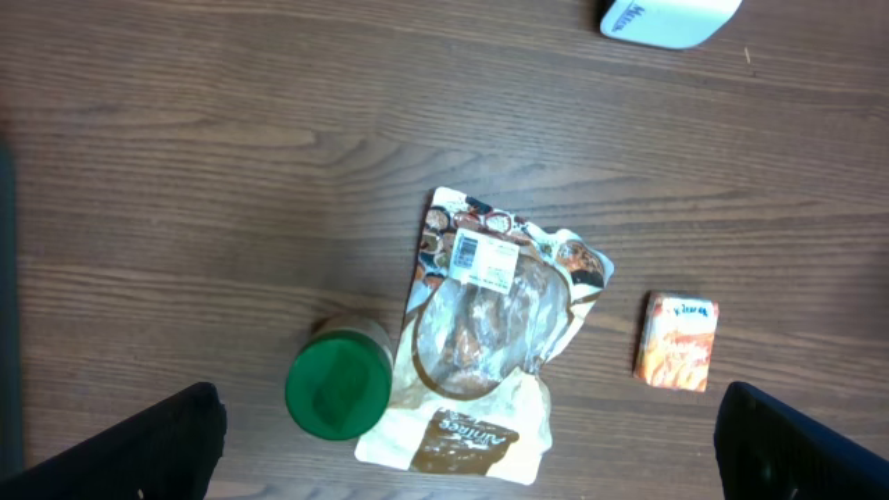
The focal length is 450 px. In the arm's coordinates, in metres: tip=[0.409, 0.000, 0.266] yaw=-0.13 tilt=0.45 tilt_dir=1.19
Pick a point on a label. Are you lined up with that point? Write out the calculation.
Label: pixel (486, 256)
Spot straight below the gripper: (405, 285)
Error right in the image ~ 0.059 m
Error up in the image ~ 0.025 m
Image right, in the arm's axes = (cos(yaw), sin(yaw)) = (cos(-0.13), sin(-0.13)) = (0.992, -0.130)
Image up, in the arm's axes = (-sin(yaw), cos(yaw)) = (0.130, 0.992)
Move = error right * image right + error up * image up = 0.059 * (0.992, -0.130) + 0.025 * (0.130, 0.992) = (0.062, 0.017) m
Target = tip + move = (0.409, 0.000) + (0.062, 0.017) = (0.471, 0.017) m
Distance to move = sqrt(0.062**2 + 0.017**2) = 0.064 m
Lined up (within 0.02 m)? 0.064 >= 0.02, so no
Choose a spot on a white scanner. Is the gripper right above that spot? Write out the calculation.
White scanner: pixel (661, 22)
Spot straight below the gripper: (405, 285)
Error right in the image ~ 0.193 m
Error up in the image ~ 0.206 m
Image right, in the arm's axes = (cos(yaw), sin(yaw)) = (cos(-0.13), sin(-0.13)) = (0.992, -0.130)
Image up, in the arm's axes = (-sin(yaw), cos(yaw)) = (0.130, 0.992)
Move = error right * image right + error up * image up = 0.193 * (0.992, -0.130) + 0.206 * (0.130, 0.992) = (0.218, 0.179) m
Target = tip + move = (0.409, 0.000) + (0.218, 0.179) = (0.627, 0.179) m
Distance to move = sqrt(0.218**2 + 0.179**2) = 0.282 m
Lined up (within 0.02 m)? 0.282 >= 0.02, so no
